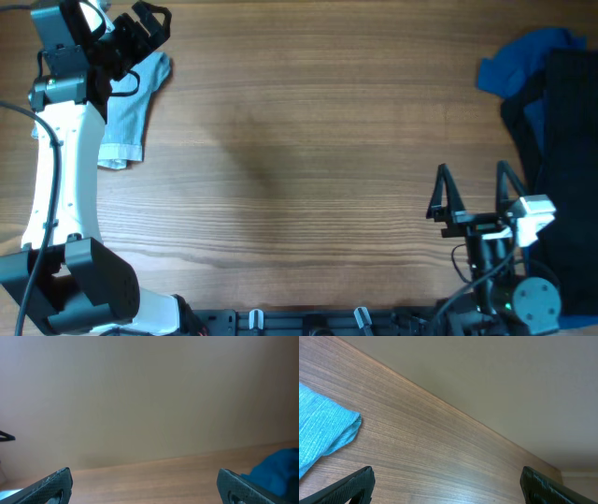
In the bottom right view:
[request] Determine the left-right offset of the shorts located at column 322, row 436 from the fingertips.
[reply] left 0.200m
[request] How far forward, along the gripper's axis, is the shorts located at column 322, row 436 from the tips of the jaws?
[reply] 0.130m
